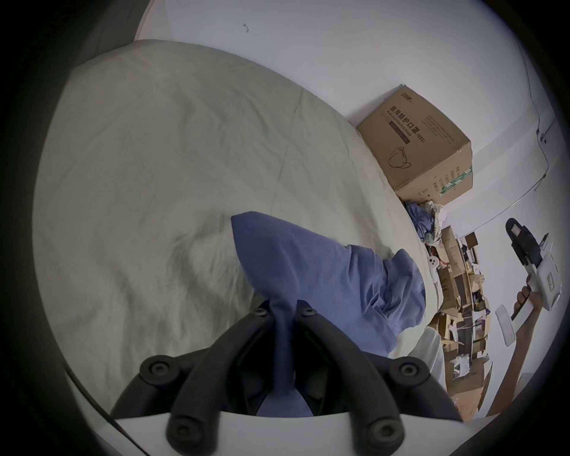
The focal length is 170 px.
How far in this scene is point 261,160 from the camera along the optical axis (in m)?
0.228

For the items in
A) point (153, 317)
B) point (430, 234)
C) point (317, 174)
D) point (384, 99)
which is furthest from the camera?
point (384, 99)

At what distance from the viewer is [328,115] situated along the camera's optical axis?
0.620 m

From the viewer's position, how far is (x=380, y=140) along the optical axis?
2.649ft

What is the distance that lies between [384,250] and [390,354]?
0.746 feet

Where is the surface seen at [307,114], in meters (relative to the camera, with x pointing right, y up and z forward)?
(0.071, 0.365, 0.456)

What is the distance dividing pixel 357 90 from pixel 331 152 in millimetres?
806

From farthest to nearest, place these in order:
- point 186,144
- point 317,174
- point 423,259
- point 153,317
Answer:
point 423,259
point 317,174
point 186,144
point 153,317

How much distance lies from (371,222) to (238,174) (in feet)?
1.012

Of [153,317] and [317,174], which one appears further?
[317,174]

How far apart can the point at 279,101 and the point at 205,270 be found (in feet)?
1.582

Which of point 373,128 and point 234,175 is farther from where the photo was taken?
point 373,128

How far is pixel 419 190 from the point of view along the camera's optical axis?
68.1 cm

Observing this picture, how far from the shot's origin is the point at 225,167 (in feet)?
0.615

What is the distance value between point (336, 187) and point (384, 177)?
543 millimetres

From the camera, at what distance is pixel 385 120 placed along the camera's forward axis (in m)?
0.779

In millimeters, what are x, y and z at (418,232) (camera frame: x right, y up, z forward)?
(654, -21, 662)

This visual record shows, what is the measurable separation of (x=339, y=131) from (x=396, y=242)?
472mm

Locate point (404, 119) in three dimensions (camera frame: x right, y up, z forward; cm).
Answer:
(67.7, 62.0, 66.6)

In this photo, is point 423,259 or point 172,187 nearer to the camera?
point 172,187

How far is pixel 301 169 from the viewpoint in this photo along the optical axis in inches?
10.90

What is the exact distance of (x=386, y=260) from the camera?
29.0cm

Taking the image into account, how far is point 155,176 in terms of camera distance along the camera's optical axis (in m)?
0.132
